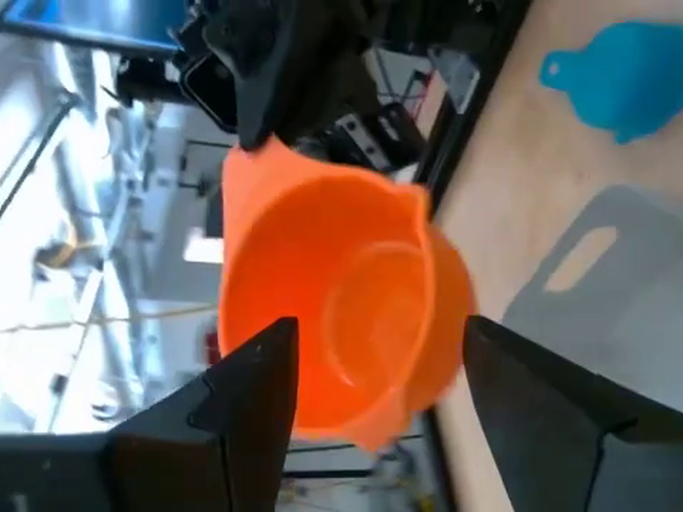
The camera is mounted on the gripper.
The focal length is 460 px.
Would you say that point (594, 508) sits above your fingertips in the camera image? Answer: No.
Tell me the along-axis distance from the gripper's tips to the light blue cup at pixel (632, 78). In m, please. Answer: Looks like 0.19 metres.
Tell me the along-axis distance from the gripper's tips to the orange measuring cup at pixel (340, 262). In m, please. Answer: Looks like 0.08 metres.
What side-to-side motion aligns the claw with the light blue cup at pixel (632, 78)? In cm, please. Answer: 16 centimetres right or so.
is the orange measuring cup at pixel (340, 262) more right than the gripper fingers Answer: No.
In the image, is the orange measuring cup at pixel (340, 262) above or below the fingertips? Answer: In the image, the orange measuring cup at pixel (340, 262) is above the fingertips.
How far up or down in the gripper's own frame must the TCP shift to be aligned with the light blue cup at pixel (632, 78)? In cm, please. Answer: Move 6 centimetres up.
